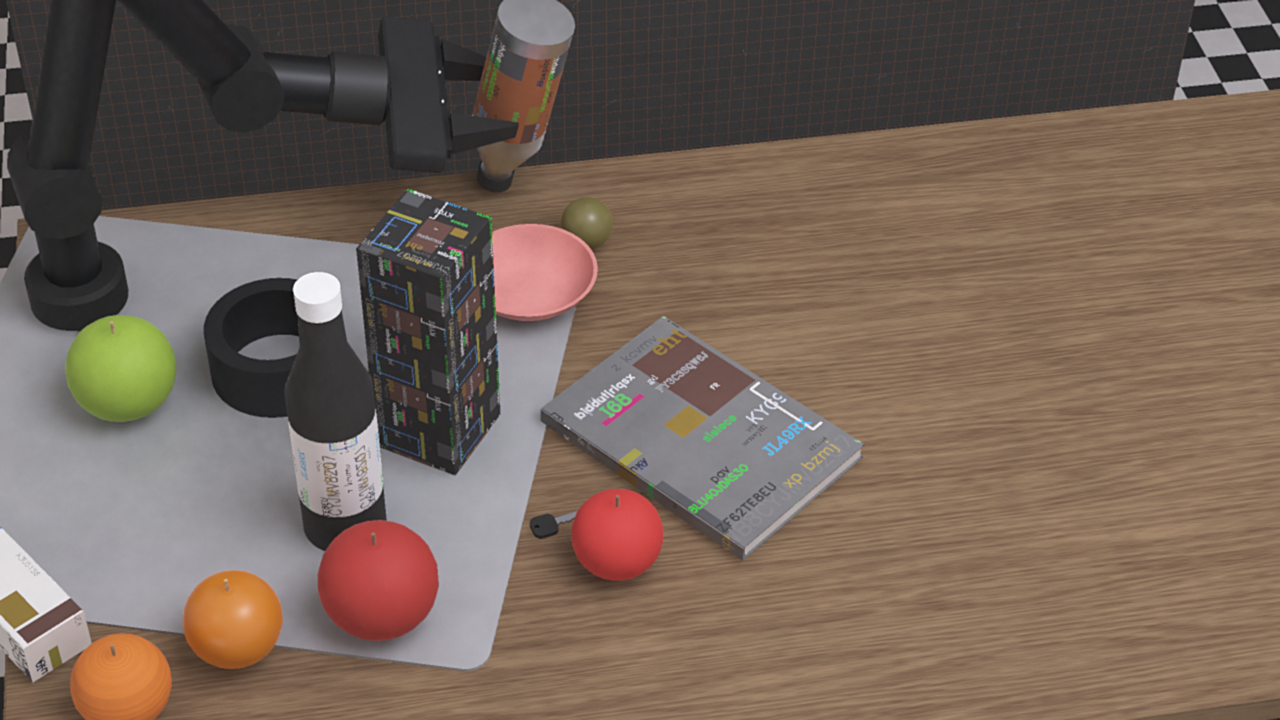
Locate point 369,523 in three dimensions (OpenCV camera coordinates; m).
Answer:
(-0.184, 0.111, 1.566)

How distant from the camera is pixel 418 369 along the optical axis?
5.343 ft

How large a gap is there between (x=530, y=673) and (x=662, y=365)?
296mm

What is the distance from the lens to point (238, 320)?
1764mm

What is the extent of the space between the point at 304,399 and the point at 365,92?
35.3cm

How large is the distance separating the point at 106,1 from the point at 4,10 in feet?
5.874

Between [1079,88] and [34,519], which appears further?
[1079,88]

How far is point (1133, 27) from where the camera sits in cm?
231.2

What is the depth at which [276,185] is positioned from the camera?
2.265 metres

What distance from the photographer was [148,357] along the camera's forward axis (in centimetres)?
168.7

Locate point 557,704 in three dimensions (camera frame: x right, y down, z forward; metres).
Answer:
(-0.056, 0.232, 1.550)

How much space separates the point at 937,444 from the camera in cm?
172.4

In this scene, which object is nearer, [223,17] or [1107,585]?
[1107,585]

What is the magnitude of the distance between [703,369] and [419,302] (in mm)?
269

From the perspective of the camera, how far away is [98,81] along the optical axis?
1670mm

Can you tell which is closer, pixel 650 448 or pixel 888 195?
pixel 650 448

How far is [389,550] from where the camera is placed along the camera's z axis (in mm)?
1543
